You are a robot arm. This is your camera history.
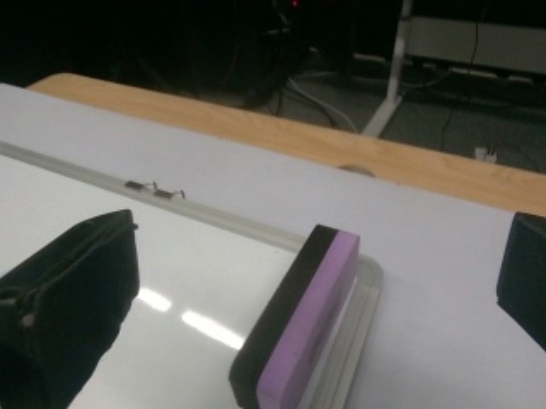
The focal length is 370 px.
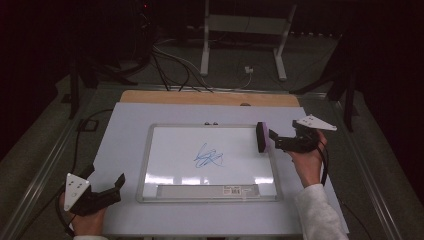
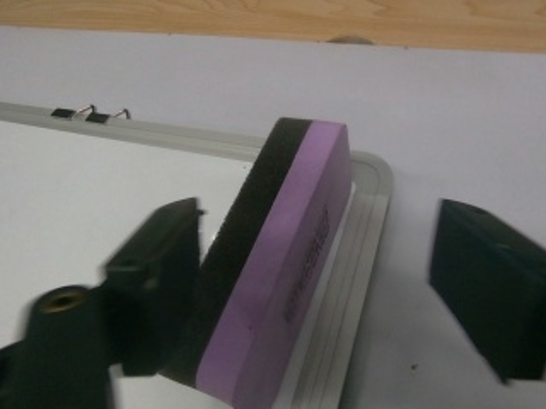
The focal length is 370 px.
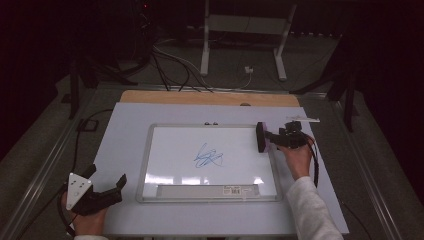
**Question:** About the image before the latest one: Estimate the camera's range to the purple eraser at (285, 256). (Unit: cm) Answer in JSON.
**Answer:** {"answer_cm": 12.0}

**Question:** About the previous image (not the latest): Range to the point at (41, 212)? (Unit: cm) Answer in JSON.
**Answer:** {"answer_cm": 22.5}

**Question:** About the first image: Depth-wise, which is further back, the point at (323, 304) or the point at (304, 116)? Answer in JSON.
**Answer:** {"answer": "point at (304, 116)"}

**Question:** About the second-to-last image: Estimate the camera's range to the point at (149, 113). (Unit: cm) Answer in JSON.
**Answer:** {"answer_cm": 26.9}

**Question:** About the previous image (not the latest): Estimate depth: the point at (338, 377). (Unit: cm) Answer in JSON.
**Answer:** {"answer_cm": 14.2}

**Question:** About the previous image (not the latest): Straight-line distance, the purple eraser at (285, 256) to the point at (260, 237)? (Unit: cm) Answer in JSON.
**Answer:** {"answer_cm": 1.1}

